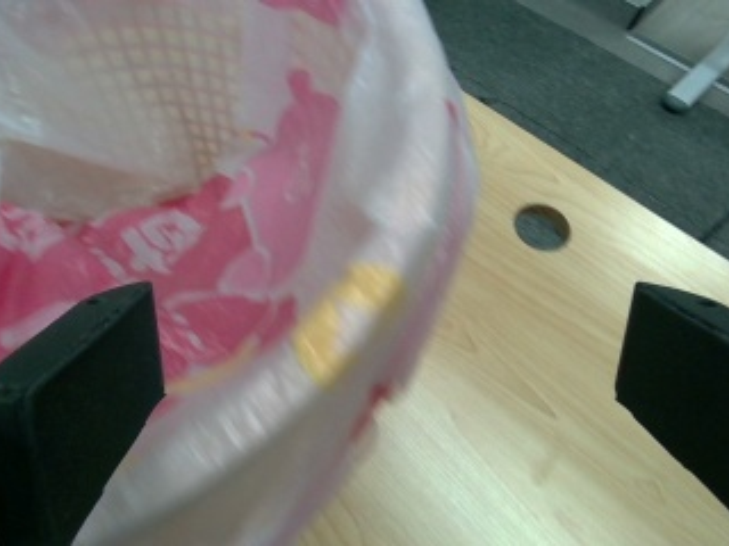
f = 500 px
Operator: Roughly how far is point (x=518, y=310) from point (x=645, y=503) in the actual scene? (Unit: centimetres)
Robot: 15cm
Operator: Could you check if point (x=716, y=458) is closer to the camera than 3.7cm? (Y/N)
Robot: N
Operator: Find the distance between point (x=670, y=503) and the camera. (Unit: centimetres)
Robot: 34cm
Operator: From this vantage point, how far off is point (x=684, y=48)? (Unit: centimetres)
Robot: 151cm
Operator: distance from camera to point (x=645, y=503)? (Unit: centimetres)
Robot: 34cm
Operator: I'd like the distance from the camera to point (x=604, y=362). (Unit: centimetres)
Robot: 38cm
Operator: What distance separates point (x=495, y=162) from the camera? (Unit: centimetres)
Robot: 47cm
Operator: Checking: how far is point (x=518, y=310) from my camera right now? (Unit: centimetres)
Robot: 40cm
